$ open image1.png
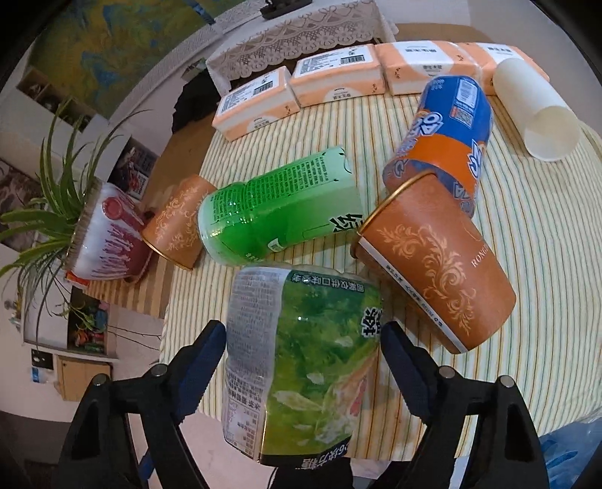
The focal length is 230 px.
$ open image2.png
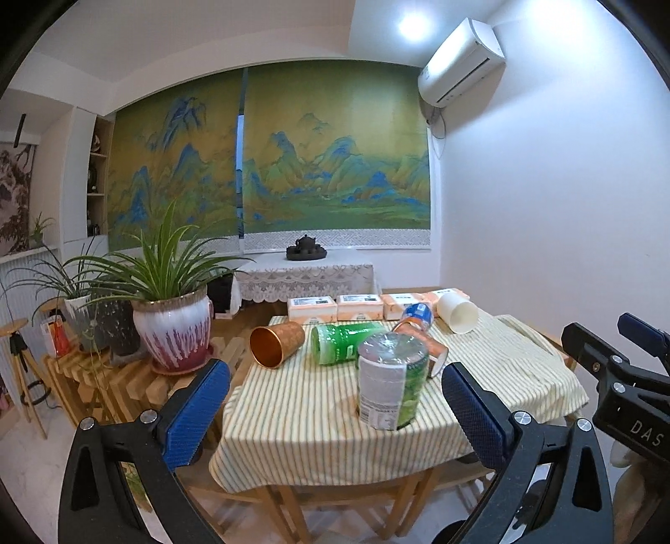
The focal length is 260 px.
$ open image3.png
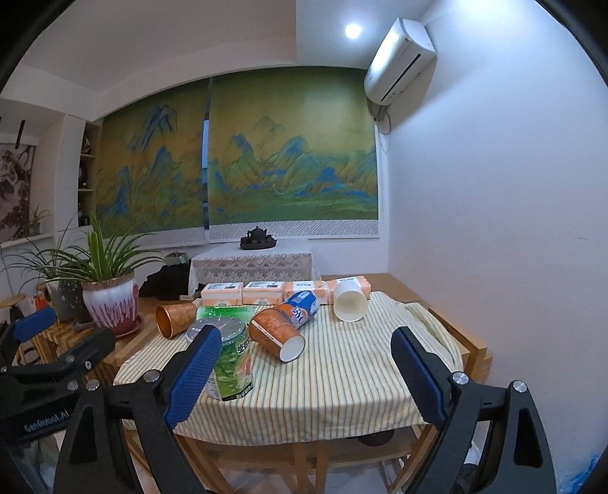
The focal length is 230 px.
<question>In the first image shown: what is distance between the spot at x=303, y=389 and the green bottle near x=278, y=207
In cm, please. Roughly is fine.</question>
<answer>11 cm</answer>
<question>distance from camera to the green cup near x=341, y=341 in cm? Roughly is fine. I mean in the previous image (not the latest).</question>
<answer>41 cm</answer>
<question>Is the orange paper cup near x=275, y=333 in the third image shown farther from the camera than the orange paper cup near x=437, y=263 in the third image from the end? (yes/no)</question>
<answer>yes</answer>
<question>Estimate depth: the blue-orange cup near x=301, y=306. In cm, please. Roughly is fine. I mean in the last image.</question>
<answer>47 cm</answer>
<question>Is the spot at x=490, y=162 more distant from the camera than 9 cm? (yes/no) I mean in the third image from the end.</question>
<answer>yes</answer>
